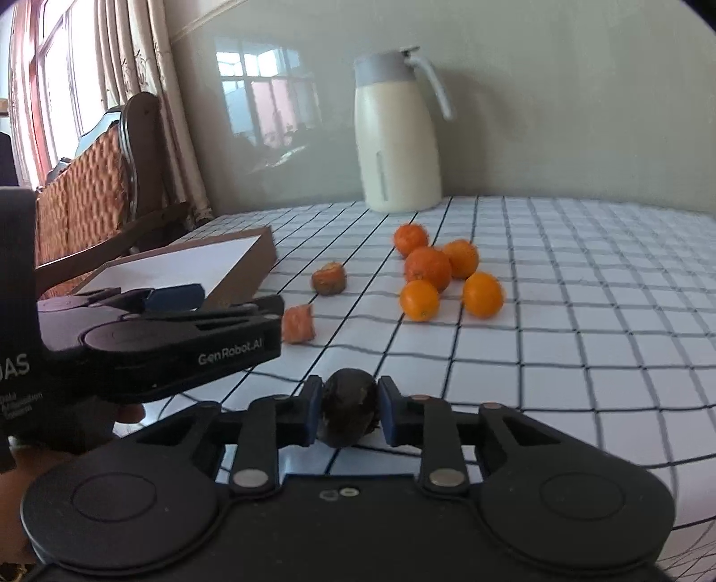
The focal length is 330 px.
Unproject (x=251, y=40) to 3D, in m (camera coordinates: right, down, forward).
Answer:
(-0.229, -0.598, 0.555)

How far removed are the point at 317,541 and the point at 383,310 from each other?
0.817 ft

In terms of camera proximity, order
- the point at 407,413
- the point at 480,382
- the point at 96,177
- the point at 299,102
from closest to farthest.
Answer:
the point at 407,413
the point at 480,382
the point at 299,102
the point at 96,177

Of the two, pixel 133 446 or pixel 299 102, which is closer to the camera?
pixel 133 446

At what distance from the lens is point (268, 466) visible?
6.1 cm

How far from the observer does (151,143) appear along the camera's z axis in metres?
0.669

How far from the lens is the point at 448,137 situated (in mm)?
545

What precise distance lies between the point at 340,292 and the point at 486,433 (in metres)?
0.256

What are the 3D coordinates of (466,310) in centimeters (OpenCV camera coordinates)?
(9.4, 0.4, 26.4)

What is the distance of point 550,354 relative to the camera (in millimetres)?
198

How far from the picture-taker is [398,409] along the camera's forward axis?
0.325 feet

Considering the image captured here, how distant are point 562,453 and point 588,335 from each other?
7.65 inches

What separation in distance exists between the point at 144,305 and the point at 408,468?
186mm

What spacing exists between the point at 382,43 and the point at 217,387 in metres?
0.631

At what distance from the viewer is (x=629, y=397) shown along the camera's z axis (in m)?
0.145

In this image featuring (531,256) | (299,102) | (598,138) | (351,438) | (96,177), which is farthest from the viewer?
(96,177)

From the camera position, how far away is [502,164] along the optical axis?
529 millimetres

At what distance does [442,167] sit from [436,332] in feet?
1.470

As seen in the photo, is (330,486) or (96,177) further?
(96,177)

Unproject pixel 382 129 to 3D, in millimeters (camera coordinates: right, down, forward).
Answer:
(46, -266, 458)

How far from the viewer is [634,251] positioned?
11.48 inches

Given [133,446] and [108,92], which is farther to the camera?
[108,92]

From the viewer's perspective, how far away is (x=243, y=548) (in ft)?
0.127
